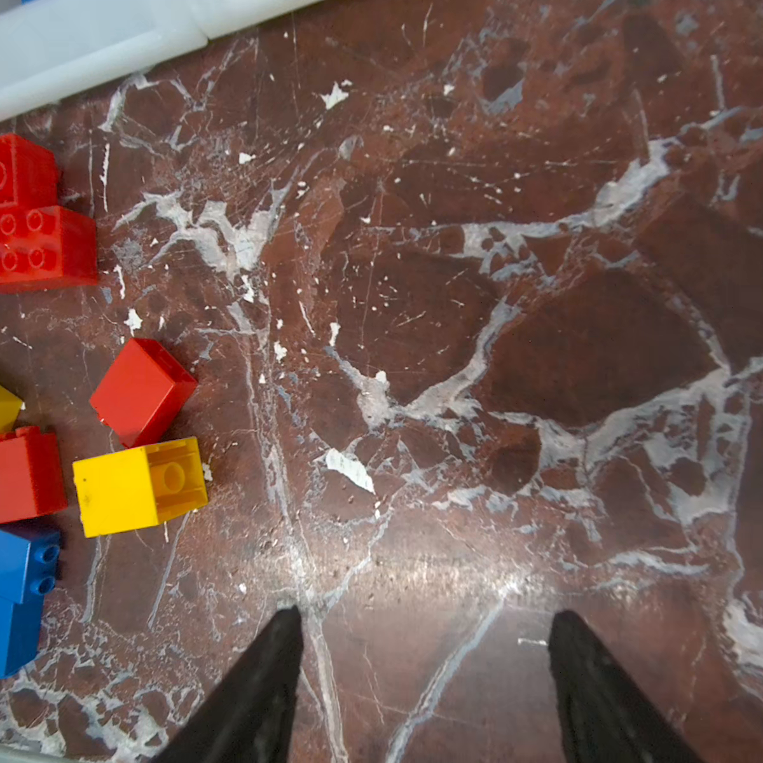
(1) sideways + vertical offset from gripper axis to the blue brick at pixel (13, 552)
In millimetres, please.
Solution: Left 203 mm, then down 81 mm
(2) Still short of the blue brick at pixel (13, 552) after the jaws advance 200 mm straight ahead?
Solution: Nope
